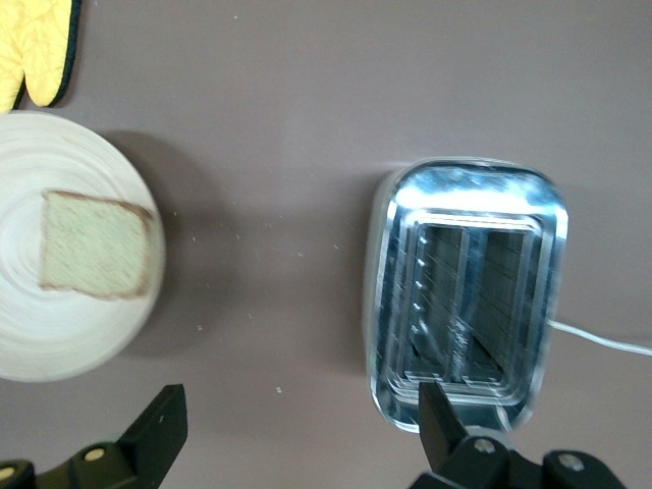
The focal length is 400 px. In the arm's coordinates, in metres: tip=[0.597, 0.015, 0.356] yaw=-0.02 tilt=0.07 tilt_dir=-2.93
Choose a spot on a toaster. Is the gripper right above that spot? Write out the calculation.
Toaster: pixel (464, 307)
Spot straight below the gripper: (335, 255)
Offset right in the image ≈ 0.117 m
Offset up in the image ≈ -0.019 m
Image right, in the arm's axes = (cos(yaw), sin(yaw)) = (cos(-0.02), sin(-0.02)) = (1.000, -0.020)
Image up, in the arm's axes = (-sin(yaw), cos(yaw)) = (0.020, 1.000)
Move = offset right × image right + offset up × image up = 0.117 × (1.000, -0.020) + (-0.019) × (0.020, 1.000) = (0.117, -0.021) m
Target = tip + move = (0.597, 0.015) + (0.117, -0.021) = (0.714, -0.006) m
Distance to move = √(0.117² + (-0.021)²) = 0.119 m
Lined up (within 0.02 m)? 0.119 ≥ 0.02, so no
